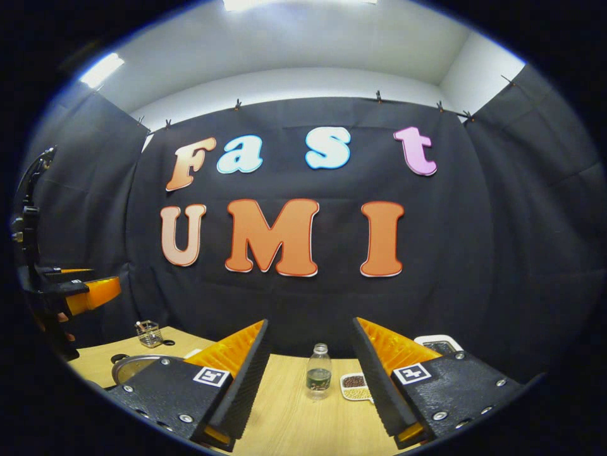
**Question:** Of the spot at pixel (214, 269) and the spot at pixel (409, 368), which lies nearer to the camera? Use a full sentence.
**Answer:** Between the spot at pixel (214, 269) and the spot at pixel (409, 368), the one more in the foreground is the spot at pixel (409, 368).

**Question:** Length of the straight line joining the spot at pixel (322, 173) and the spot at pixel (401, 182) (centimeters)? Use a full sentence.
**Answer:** The distance of the spot at pixel (322, 173) from the spot at pixel (401, 182) is about 28 centimeters.

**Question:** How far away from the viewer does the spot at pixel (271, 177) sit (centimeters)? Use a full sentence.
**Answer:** Judging by eye, the spot at pixel (271, 177) is 73 centimeters from the camera.

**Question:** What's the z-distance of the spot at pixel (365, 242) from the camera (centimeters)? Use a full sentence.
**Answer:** Along the camera's viewing axis, the spot at pixel (365, 242) is 65 centimeters out.

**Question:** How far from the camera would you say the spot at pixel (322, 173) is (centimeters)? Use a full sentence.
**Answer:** In this image, the depth of the spot at pixel (322, 173) is roughly 70 centimeters.

